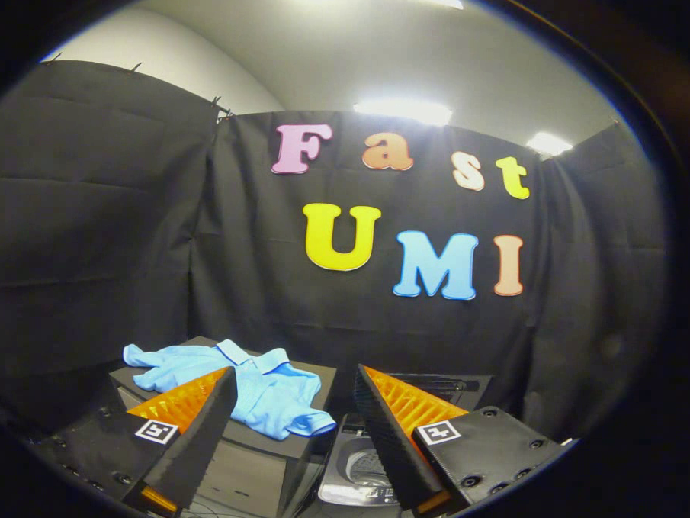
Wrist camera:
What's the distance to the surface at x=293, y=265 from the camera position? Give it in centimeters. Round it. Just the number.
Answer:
102
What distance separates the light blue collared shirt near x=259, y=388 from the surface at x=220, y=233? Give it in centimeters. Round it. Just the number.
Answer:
81
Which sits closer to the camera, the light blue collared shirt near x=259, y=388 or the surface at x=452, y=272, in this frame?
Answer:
light blue collared shirt near x=259, y=388
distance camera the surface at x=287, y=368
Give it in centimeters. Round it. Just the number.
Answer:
42
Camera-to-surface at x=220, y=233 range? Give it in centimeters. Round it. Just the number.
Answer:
94
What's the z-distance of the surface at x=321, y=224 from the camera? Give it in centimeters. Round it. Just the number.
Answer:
104
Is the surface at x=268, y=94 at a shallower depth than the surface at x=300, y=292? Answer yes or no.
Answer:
No.
